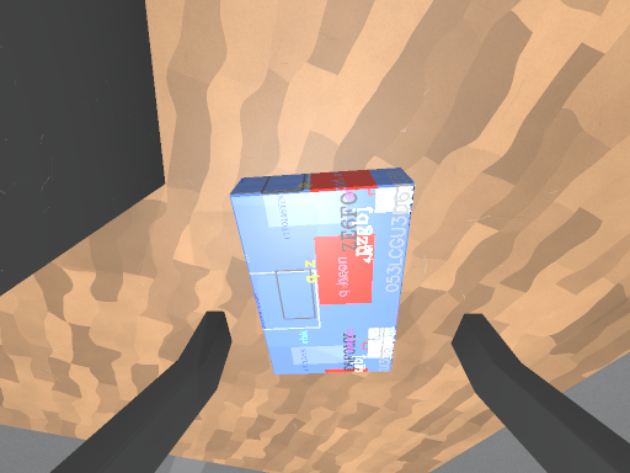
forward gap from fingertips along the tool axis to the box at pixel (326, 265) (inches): 0.9
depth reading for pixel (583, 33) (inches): 3.5
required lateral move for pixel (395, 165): right
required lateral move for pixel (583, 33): right
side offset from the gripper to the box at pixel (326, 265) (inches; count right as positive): -0.2
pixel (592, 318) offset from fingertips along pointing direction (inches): 1.7
